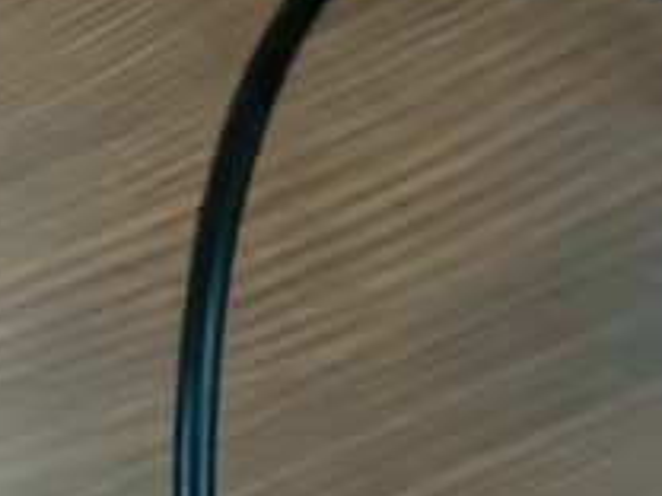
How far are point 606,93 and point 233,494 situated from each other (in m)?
0.086

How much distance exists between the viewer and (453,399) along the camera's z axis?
0.170 metres

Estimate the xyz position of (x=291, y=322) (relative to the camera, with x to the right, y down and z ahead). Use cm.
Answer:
(-0.7, 1.2, 16.6)

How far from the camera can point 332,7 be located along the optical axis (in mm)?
159

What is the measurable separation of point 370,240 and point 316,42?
32mm

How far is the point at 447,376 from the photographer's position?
169 millimetres

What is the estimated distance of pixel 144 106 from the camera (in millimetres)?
158

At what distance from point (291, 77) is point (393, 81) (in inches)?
0.61

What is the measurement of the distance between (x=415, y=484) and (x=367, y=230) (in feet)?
0.141

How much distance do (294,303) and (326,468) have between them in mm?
28

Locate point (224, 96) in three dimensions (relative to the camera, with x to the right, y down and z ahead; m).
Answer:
(-0.017, -0.023, 0.159)

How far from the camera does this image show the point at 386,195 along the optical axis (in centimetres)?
16.4

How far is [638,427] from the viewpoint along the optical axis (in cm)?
17.4

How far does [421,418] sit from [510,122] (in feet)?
0.161

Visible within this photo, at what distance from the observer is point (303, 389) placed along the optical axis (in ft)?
0.550

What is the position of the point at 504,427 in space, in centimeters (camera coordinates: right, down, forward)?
(2.7, 2.9, 17.2)

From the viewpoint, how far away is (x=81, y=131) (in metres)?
0.158

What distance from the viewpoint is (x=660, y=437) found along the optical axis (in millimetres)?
174
